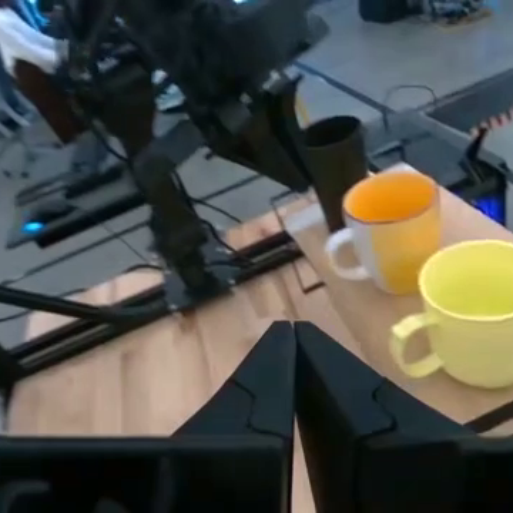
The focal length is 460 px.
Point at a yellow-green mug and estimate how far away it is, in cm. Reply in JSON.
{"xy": [483, 277], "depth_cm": 37.3}
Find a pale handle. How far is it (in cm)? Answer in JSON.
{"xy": [418, 369], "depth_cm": 38.6}
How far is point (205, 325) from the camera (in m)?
0.758
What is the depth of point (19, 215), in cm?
116.7
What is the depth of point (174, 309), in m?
0.784
